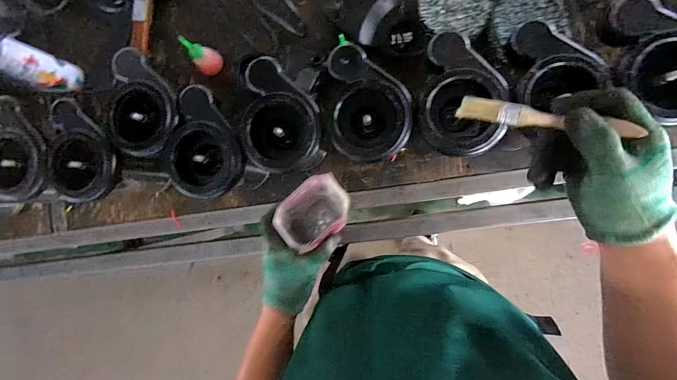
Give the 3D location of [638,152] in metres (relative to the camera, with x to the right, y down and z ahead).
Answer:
(0.248, -0.031, 0.259)

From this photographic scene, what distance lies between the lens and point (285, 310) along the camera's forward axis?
1.389ft

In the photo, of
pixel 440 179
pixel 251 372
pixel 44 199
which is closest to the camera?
pixel 251 372

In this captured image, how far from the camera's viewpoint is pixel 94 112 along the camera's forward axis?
51.4cm

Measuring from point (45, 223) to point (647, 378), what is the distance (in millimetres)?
1073

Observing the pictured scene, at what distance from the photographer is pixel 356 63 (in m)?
0.445

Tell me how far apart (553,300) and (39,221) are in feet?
5.484

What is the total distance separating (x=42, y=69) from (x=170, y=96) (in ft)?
1.214

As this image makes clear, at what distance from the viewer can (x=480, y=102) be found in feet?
1.109

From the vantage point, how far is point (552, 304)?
124.6 centimetres

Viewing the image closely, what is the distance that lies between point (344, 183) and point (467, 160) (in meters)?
0.235

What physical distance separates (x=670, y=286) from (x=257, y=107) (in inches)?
19.44

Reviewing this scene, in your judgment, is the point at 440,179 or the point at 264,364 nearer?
the point at 264,364

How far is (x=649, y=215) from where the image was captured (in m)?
0.258

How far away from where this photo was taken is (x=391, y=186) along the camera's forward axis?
24.06 inches

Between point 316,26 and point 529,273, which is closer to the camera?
point 316,26

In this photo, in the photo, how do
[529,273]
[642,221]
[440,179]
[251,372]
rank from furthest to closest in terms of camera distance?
[529,273] > [440,179] > [251,372] > [642,221]

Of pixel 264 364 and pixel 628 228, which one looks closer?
pixel 628 228

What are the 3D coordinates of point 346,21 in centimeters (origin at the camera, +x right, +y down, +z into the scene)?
(1.4, -31.1, 57.9)

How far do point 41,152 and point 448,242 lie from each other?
1.288 metres

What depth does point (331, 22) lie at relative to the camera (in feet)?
1.903

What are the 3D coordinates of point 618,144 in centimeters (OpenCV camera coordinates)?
(22.8, -3.7, 25.6)

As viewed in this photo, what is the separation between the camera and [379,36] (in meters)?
0.579
